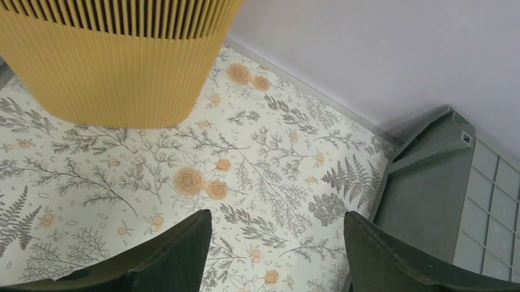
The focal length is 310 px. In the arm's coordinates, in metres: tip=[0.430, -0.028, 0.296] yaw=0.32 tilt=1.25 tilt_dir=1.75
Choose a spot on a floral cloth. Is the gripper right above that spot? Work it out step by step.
Floral cloth: pixel (267, 160)
Where the gripper would land: (189, 261)
Error right in the image ~ 0.100 m
Error up in the image ~ 0.156 m
Image right, in the arm's axes = (cos(yaw), sin(yaw)) = (cos(0.32), sin(0.32)) = (0.949, 0.315)
Image up, in the arm's axes = (-sin(yaw), cos(yaw)) = (-0.315, 0.949)
Move = error right * image right + error up * image up = 0.100 * (0.949, 0.315) + 0.156 * (-0.315, 0.949) = (0.046, 0.180) m
Target = tip + move = (0.430, -0.028) + (0.046, 0.180) = (0.476, 0.152) m
Distance to move = sqrt(0.046**2 + 0.180**2) = 0.186 m
Lined up (within 0.02 m)? 0.186 >= 0.02, so no
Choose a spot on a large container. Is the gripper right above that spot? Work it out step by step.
Large container: pixel (109, 58)
Where the gripper would land: (189, 261)
Error right in the image ~ -0.108 m
Error up in the image ~ 0.153 m
Image right, in the arm's axes = (cos(yaw), sin(yaw)) = (cos(0.32), sin(0.32)) = (0.949, 0.315)
Image up, in the arm's axes = (-sin(yaw), cos(yaw)) = (-0.315, 0.949)
Move = error right * image right + error up * image up = -0.108 * (0.949, 0.315) + 0.153 * (-0.315, 0.949) = (-0.151, 0.111) m
Target = tip + move = (0.430, -0.028) + (-0.151, 0.111) = (0.279, 0.083) m
Distance to move = sqrt((-0.151)**2 + 0.111**2) = 0.187 m
Lined up (within 0.02 m)? 0.187 >= 0.02, so no
